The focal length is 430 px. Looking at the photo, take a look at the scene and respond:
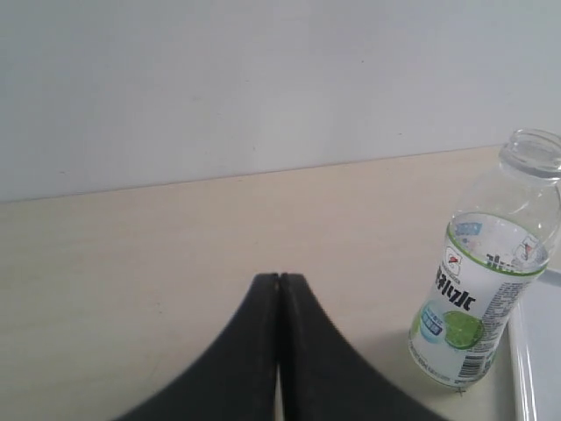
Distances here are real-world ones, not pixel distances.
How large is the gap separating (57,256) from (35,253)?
0.080ft

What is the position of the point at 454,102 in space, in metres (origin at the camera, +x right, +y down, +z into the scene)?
(0.274, -0.139, 0.679)

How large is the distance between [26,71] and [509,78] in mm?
670

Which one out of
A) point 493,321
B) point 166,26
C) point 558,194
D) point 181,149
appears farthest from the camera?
point 181,149

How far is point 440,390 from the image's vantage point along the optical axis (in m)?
0.372

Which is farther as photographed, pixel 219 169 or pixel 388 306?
pixel 219 169

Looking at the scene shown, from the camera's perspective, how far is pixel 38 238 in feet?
1.619

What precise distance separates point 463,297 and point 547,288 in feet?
0.733

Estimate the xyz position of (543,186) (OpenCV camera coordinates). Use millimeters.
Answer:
(171, -3, 281)

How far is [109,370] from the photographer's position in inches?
14.32

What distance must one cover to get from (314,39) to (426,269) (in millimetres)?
311

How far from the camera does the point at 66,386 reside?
350 mm

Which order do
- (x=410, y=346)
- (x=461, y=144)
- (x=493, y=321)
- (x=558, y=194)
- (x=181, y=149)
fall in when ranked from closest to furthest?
1. (x=558, y=194)
2. (x=493, y=321)
3. (x=410, y=346)
4. (x=181, y=149)
5. (x=461, y=144)

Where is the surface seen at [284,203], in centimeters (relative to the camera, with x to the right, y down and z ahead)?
(0.8, 1.7, 58.7)

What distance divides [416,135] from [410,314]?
13.63 inches

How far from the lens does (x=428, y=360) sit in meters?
0.371

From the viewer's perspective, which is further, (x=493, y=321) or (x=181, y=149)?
(x=181, y=149)

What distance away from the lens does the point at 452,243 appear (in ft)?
1.056

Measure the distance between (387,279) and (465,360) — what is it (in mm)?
137

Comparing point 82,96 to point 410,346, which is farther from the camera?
point 82,96

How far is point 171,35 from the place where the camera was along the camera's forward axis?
48.9cm

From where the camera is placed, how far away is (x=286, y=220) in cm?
55.5

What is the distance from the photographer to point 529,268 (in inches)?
11.67
